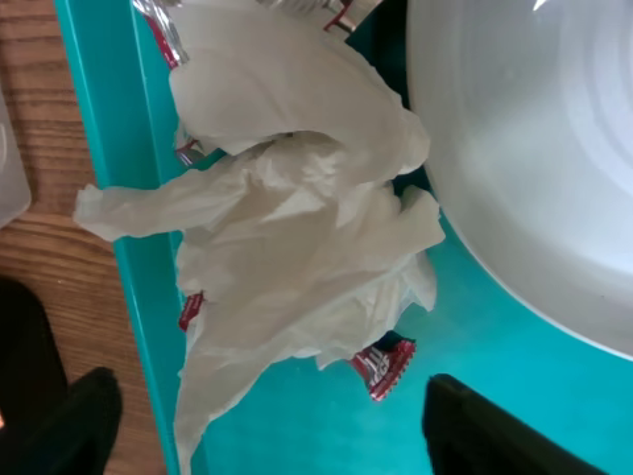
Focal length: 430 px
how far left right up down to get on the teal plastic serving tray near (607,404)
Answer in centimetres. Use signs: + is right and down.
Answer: 12, 5
